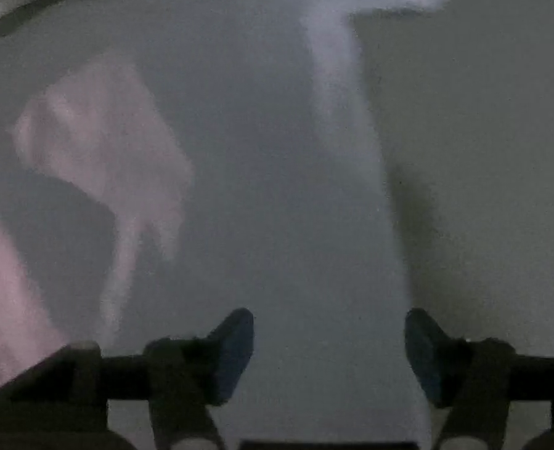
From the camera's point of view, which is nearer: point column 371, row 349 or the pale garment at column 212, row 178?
Point column 371, row 349 is the nearer one.

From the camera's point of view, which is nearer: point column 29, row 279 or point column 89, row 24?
Point column 29, row 279 is the nearer one.

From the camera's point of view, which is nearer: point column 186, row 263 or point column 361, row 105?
Point column 186, row 263 is the nearer one.

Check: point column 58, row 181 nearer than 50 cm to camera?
Yes.

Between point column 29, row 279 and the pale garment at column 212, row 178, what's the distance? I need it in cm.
Looks like 15.3 cm.

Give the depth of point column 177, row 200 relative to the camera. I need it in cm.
Estimated at 30.3 cm.

